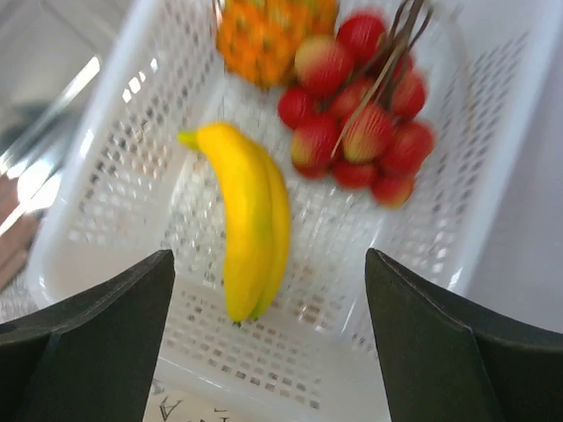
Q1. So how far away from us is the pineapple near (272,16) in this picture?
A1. The pineapple near (272,16) has a depth from the camera of 25.0 cm.

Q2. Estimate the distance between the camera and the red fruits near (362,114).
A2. Measured from the camera, the red fruits near (362,114) are 25.0 cm away.

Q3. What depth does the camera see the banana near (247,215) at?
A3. In this image, the depth of the banana near (247,215) is roughly 27.0 cm.

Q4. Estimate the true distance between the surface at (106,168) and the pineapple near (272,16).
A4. The 3D distance between the surface at (106,168) and the pineapple near (272,16) comes to 14.7 cm.

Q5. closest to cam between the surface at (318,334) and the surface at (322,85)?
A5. In the depth comparison of the surface at (318,334) and the surface at (322,85), the closer one is the surface at (322,85).

